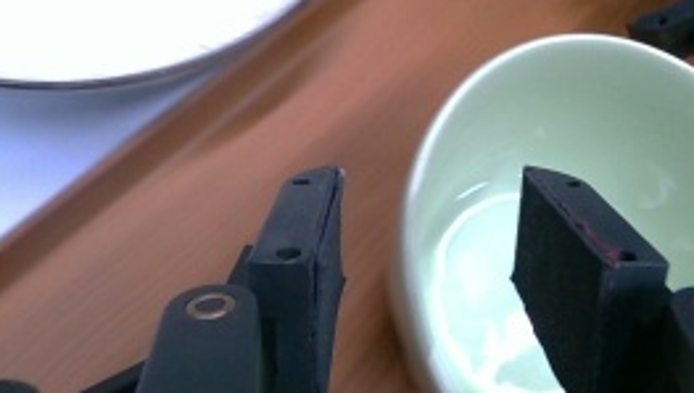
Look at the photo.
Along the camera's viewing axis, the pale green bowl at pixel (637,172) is 21.7 cm out.
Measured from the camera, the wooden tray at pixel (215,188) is 21.1 cm away.
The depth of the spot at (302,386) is 8.2 cm.
